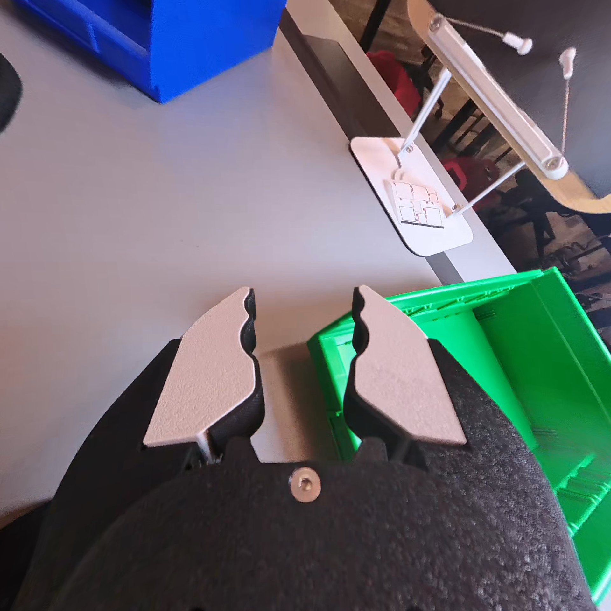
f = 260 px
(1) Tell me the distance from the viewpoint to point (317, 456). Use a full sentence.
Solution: As far as I can tell, point (317, 456) is 22.6 centimetres from the camera.
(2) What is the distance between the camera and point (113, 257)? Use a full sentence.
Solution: The camera sees point (113, 257) at a depth of 22.4 centimetres.
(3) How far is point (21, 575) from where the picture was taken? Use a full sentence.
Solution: Looking through the camera, point (21, 575) is about 13.3 centimetres away.
